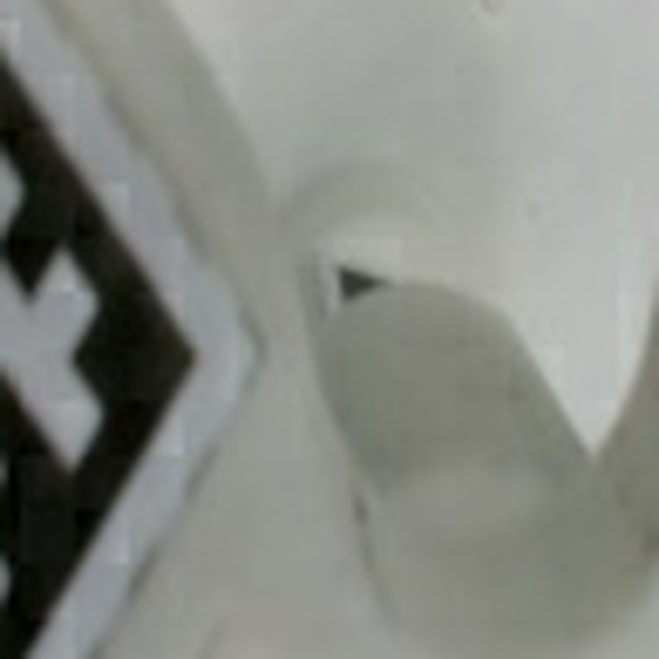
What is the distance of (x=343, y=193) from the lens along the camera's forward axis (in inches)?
6.63

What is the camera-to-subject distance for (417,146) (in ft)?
0.553

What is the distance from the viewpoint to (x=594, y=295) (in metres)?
0.173

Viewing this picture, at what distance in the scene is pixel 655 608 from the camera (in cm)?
6.2

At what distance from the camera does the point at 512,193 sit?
17.0cm

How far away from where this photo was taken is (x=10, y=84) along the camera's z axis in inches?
2.14

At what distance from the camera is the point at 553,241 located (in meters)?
0.171

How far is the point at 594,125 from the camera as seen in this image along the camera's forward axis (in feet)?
0.556

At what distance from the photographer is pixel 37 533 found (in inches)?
2.32
